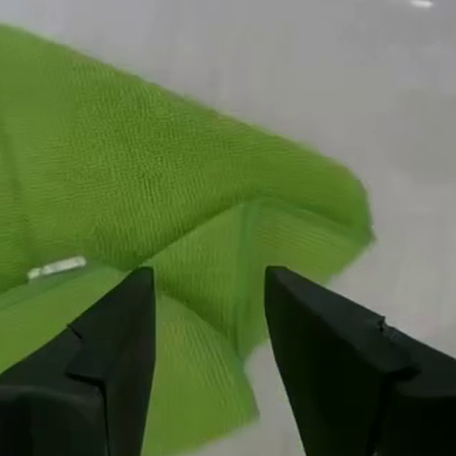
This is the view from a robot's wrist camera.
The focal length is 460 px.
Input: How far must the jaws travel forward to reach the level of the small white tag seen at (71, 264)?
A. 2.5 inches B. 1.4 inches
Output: A.
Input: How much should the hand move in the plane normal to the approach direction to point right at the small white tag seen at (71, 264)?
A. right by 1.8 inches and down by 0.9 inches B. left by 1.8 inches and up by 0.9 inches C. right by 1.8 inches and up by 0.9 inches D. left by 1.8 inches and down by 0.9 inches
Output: D.
